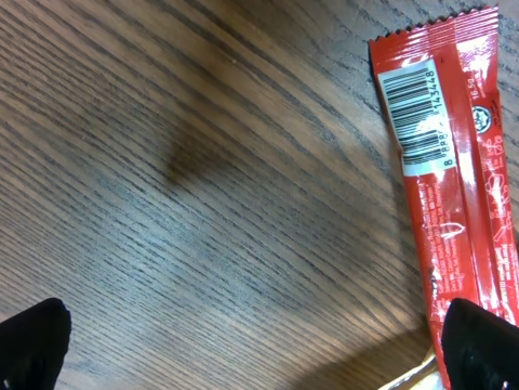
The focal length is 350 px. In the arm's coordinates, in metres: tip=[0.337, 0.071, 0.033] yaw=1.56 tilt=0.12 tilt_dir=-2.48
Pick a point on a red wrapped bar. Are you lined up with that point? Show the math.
Red wrapped bar: at (450, 185)
Where the gripper would land: (257, 246)
Error right in the picture ≈ 0.063 m
Error up in the picture ≈ 0.030 m
Picture right, in the arm's axes = (cos(yaw), sin(yaw)) = (cos(1.56), sin(1.56)) = (0.011, 1.000)
Picture up, in the arm's axes = (-sin(yaw), cos(yaw)) = (-1.000, 0.011)
Move = error right * picture right + error up * picture up = 0.063 * (0.011, 1.000) + 0.030 * (-1.000, 0.011) = (-0.029, 0.063) m
Goal = tip + move = (0.337, 0.071) + (-0.029, 0.063) = (0.308, 0.134) m
Distance to move = sqrt((-0.029)^2 + 0.063^2) = 0.069 m
Lined up (within 0.02 m)? 0.069 >= 0.02, so no
